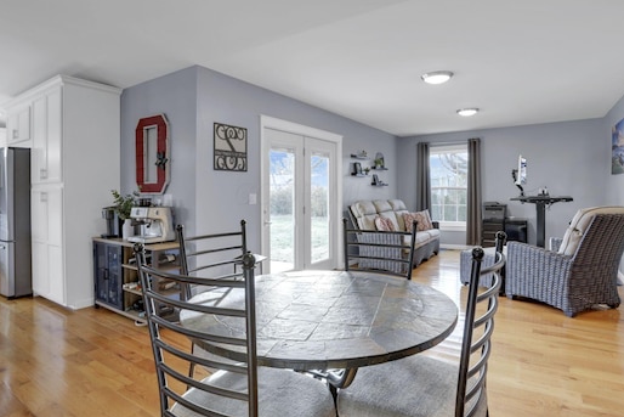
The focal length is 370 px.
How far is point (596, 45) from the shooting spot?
2.97 metres

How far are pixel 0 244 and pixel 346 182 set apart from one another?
4.44 metres

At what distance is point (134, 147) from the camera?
3.92 m

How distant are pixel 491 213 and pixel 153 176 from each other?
578cm

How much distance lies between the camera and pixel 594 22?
8.39 feet

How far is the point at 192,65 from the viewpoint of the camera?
3.32 m

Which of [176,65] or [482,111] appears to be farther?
[482,111]

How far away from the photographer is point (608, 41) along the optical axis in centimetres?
290

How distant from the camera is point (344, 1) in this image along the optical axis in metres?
2.30

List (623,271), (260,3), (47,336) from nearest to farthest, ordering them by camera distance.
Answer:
(260,3), (47,336), (623,271)

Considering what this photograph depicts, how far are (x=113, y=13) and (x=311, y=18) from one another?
140 cm

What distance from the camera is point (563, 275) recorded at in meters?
3.52

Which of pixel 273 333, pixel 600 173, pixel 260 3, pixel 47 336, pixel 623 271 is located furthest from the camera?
pixel 600 173

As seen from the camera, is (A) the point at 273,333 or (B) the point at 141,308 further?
(B) the point at 141,308

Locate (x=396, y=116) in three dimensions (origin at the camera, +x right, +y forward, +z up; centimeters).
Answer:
(130, 564, 143)

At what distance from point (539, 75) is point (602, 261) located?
1922 mm

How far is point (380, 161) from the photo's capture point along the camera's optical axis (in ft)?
22.2

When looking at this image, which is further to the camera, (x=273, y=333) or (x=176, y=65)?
(x=176, y=65)

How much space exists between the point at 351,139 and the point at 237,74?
2670mm

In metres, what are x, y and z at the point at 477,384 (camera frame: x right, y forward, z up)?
(0.52, 1.19, -0.56)

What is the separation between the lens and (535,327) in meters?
3.23

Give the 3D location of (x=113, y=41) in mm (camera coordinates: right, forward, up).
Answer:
(-1634, 2959, 1369)

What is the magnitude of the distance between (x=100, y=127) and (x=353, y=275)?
3358 millimetres
